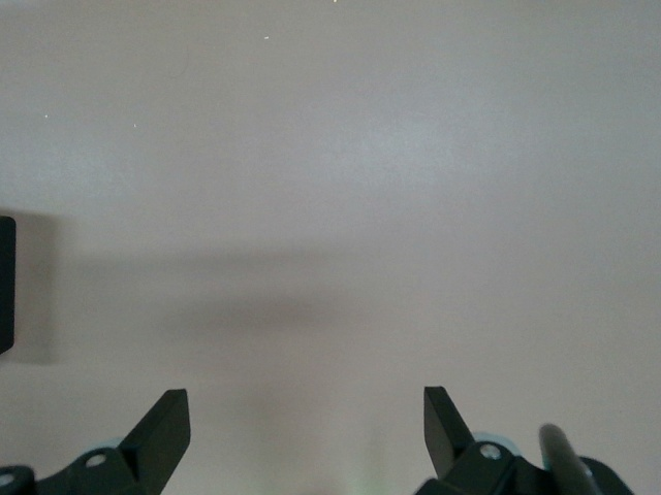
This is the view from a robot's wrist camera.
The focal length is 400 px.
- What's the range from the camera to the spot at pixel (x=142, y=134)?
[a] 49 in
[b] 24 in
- b
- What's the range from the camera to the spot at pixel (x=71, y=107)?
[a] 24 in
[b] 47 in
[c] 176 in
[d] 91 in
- a
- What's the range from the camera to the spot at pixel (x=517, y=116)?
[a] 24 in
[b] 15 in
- a
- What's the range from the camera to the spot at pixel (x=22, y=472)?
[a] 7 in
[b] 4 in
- b
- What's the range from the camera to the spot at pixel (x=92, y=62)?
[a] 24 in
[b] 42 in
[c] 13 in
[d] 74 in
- a
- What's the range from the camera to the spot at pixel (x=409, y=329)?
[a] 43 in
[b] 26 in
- b
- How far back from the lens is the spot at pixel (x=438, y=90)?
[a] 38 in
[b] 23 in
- b
